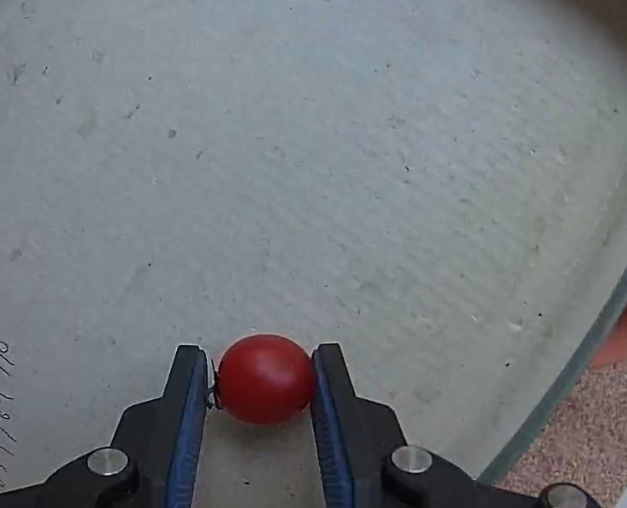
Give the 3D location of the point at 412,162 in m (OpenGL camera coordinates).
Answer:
(0.025, 0.022, -0.127)

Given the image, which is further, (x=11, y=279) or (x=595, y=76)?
(x=11, y=279)

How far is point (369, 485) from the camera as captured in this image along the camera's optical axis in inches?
3.05

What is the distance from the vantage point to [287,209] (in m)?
0.131

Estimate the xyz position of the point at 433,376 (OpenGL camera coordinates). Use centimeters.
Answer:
(3.0, -3.1, -12.6)

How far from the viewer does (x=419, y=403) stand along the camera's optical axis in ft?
0.416

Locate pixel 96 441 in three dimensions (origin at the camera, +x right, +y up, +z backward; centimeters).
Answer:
(-6.2, -5.6, -13.7)

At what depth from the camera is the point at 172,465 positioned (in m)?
0.079

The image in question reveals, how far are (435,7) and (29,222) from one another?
13.3 cm

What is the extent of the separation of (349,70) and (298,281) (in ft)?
0.184

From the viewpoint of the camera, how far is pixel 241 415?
0.374ft

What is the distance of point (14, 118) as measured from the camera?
14.5cm

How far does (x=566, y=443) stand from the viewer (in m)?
0.125

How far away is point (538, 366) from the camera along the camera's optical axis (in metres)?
0.111

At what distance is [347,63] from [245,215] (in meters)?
0.048

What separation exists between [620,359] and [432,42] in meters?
0.099

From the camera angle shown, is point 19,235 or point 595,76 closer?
point 595,76

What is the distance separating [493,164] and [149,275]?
9.4 centimetres

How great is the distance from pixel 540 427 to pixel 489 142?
7.0cm

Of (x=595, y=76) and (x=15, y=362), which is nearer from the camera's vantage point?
(x=595, y=76)

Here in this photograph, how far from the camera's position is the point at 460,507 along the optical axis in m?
0.069
